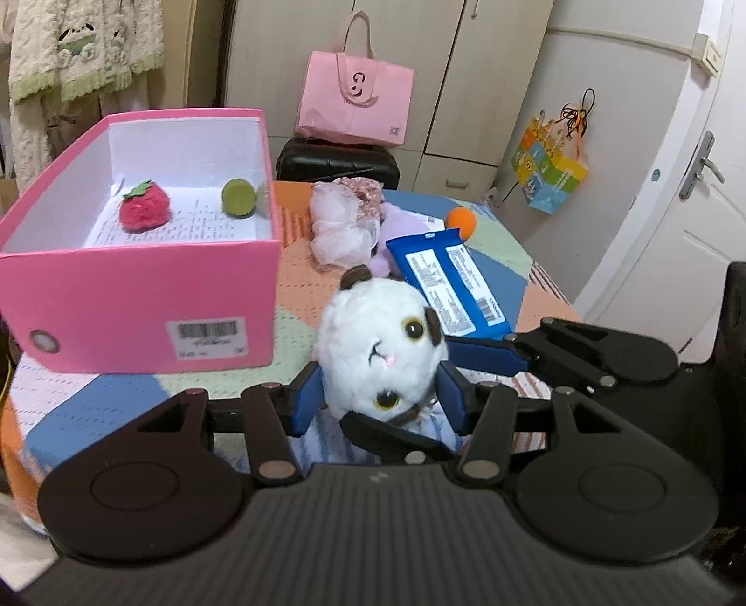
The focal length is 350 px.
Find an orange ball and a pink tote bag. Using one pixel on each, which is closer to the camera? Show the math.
Orange ball: pixel (459, 217), depth ≈ 42.3 cm
Pink tote bag: pixel (355, 99), depth ≈ 89.1 cm
Comparison: 42.3 < 89.1
Closer: orange ball
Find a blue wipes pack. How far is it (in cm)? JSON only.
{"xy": [433, 261], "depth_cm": 32.2}
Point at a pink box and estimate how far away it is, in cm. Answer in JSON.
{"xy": [182, 295], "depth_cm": 16.7}
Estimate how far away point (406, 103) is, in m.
0.922
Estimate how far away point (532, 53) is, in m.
0.962
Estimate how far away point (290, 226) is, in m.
0.378
